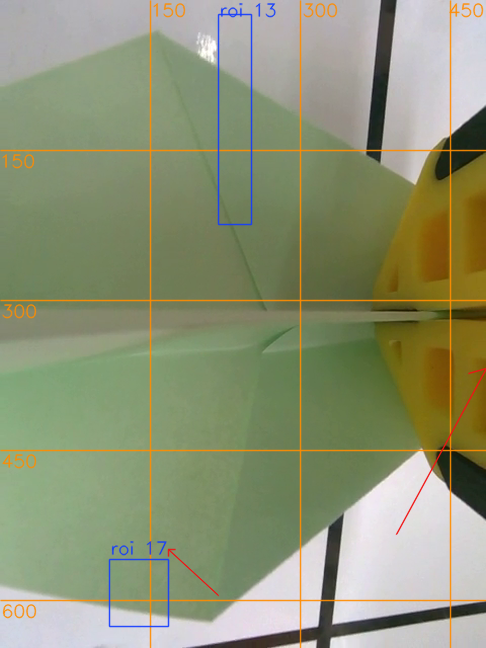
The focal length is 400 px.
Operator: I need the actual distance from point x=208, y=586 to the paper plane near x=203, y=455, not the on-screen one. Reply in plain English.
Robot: It comes to 0.033m.
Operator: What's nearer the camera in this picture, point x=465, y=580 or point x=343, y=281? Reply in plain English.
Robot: Point x=343, y=281 is nearer the lens.
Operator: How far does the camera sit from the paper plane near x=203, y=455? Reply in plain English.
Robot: The paper plane near x=203, y=455 sits about 0.091m away.
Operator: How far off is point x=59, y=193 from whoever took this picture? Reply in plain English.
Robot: Point x=59, y=193 sits about 0.078m away.
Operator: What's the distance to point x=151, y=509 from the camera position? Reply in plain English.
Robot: Its depth is about 0.090m.
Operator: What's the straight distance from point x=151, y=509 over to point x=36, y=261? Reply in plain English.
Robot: About 0.059m apart.
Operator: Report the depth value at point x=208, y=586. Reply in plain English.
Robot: Approximately 0.094m.
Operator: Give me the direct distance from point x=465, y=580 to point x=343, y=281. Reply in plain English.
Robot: It comes to 0.097m.
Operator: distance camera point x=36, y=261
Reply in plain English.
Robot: Close to 0.078m.
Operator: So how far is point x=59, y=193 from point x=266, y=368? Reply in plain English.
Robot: Around 0.057m, point to point.
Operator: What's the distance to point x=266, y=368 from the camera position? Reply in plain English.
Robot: Maybe 0.094m.
